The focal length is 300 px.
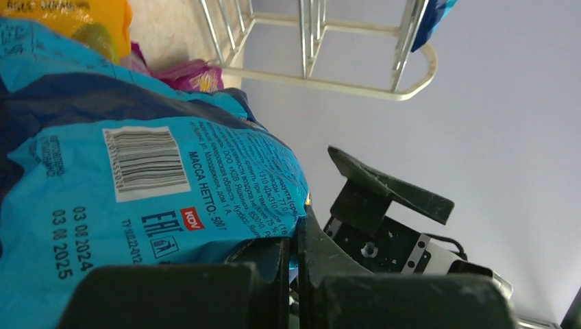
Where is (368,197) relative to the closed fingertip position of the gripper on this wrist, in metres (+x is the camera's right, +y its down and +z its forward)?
(0.072, 0.013, 0.142)

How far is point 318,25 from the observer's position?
0.570 m

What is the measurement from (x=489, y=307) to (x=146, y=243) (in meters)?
0.081

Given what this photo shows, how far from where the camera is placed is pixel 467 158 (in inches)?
28.29

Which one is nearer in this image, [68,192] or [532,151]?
[68,192]

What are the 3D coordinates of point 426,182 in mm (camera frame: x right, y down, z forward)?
(338, 46, 762)

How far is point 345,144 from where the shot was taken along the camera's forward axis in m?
0.789

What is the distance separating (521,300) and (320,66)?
0.755 metres

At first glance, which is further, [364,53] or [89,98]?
[364,53]

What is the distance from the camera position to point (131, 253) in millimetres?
80

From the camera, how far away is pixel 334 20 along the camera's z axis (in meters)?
0.620

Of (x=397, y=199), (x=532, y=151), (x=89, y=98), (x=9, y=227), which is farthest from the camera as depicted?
(x=532, y=151)

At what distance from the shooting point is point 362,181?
0.271 m

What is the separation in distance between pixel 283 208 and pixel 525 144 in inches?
30.99

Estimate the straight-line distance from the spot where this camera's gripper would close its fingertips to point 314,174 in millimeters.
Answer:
690

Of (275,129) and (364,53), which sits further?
(275,129)

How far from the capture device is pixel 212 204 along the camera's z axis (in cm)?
9.5

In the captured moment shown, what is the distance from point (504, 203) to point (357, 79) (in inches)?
18.82

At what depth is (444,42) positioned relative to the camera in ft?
2.167

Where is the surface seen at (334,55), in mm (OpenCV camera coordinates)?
(94, -266, 722)

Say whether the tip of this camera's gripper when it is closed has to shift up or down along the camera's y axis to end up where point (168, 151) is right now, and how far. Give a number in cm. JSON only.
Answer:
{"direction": "up", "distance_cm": 2.4}

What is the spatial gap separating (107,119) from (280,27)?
0.717 metres

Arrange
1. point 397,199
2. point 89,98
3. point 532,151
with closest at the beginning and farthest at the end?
point 89,98
point 397,199
point 532,151

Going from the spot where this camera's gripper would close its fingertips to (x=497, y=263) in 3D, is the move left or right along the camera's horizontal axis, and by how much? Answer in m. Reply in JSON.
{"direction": "right", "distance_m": 0.023}

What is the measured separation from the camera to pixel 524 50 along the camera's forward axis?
625mm

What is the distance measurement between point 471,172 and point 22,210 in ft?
2.696

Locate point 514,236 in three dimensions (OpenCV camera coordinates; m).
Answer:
(0.559, 0.184, 0.745)
